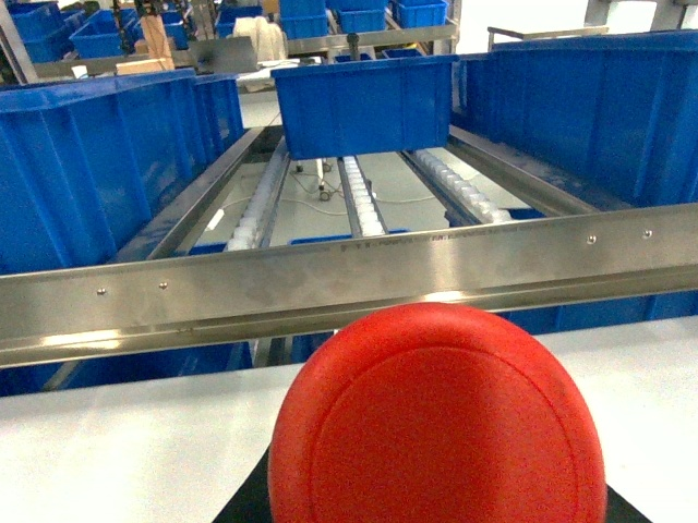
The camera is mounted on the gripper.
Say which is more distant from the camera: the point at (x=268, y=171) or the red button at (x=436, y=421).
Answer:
The point at (x=268, y=171), I'd say.
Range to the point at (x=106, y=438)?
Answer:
About 44.5 cm from the camera.
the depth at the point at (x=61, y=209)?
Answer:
37.7 cm from the camera.
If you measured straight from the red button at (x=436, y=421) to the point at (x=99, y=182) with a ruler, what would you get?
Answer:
Somewhere around 44.4 cm.
